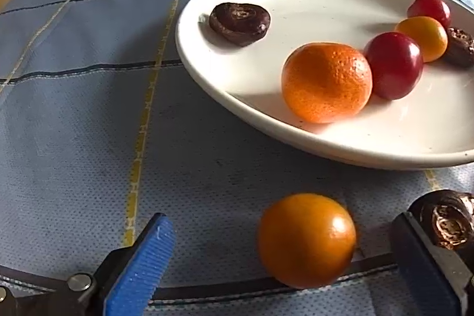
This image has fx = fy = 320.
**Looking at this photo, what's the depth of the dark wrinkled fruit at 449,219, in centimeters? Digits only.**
12.5

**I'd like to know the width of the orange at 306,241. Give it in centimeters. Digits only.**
3.7

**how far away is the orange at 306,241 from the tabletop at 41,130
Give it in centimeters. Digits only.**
18.8

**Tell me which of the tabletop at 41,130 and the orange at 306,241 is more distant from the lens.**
tabletop

